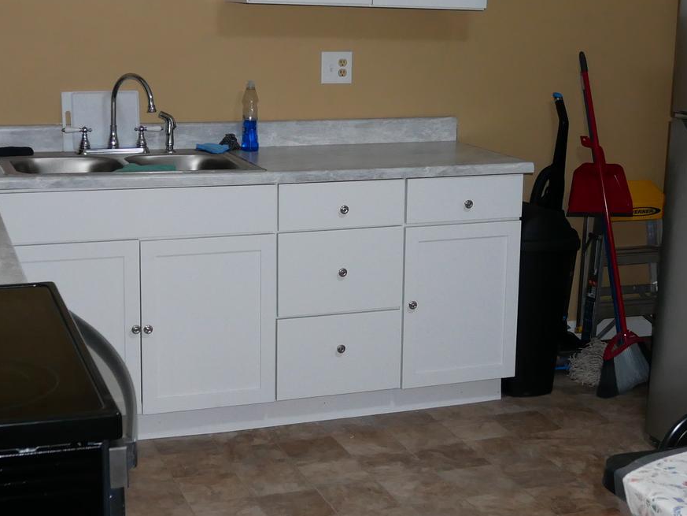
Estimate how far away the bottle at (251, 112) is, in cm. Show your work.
Endpoints: (248, 81), (251, 152)
Real span ≈ 26.6 cm
Span in the image = √((251 − 248)² + (152 − 81)²) = 71 px
Focal length ≈ 1120 px
Depth = focal length × real span / span in the image = 1120 × 26.6 / 71 = 419.6 cm
